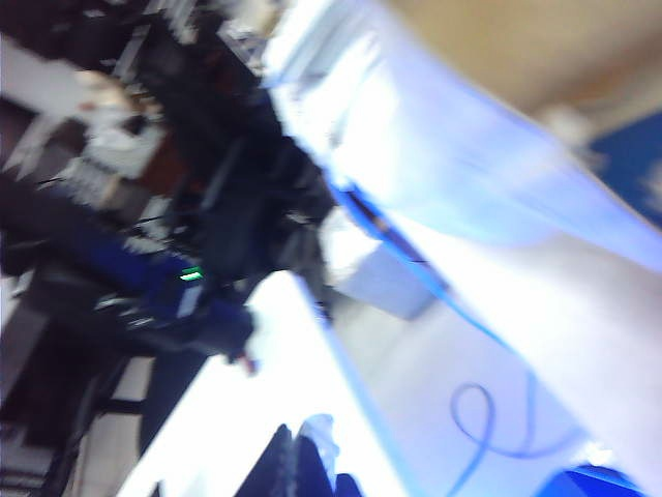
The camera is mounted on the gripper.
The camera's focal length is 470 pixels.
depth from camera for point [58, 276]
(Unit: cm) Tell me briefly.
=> Roughly 35.8 cm from the viewpoint.
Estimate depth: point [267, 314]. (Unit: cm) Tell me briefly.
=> It's about 51.5 cm away.
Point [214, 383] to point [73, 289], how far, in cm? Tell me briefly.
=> 22.6 cm
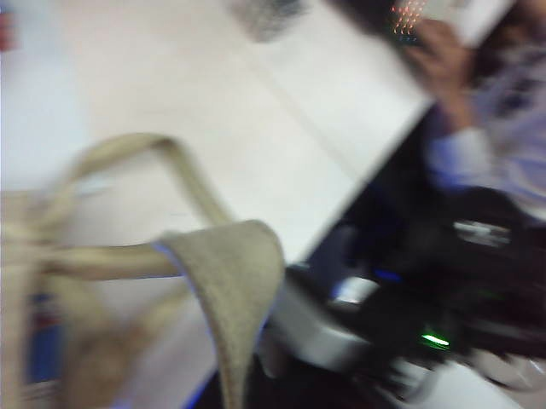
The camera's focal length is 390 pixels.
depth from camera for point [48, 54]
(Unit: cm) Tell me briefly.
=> Roughly 42.6 cm from the viewpoint.
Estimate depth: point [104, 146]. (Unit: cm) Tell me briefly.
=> It's about 41.9 cm away.
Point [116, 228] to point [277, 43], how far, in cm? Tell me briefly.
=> 35.5 cm
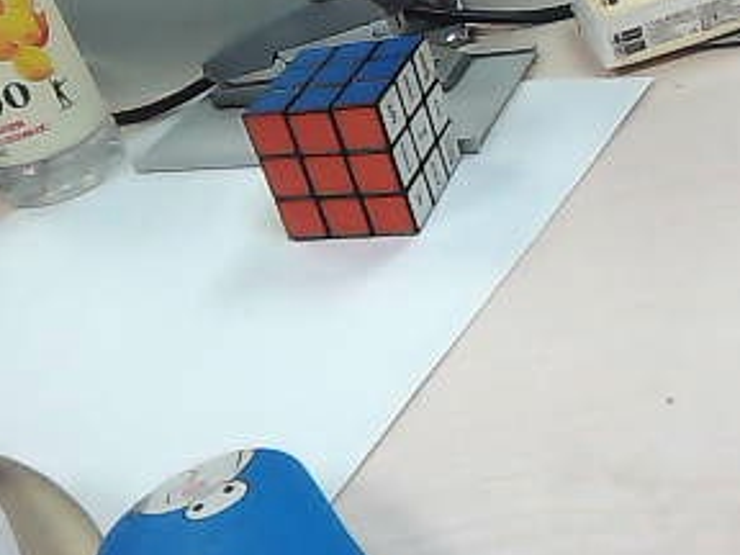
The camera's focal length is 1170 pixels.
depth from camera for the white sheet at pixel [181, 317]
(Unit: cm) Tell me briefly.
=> Roughly 44.5 cm from the viewpoint.
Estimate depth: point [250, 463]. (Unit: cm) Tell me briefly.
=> It's about 31.3 cm away.
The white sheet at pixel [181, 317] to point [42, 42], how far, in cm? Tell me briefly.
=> 17.4 cm
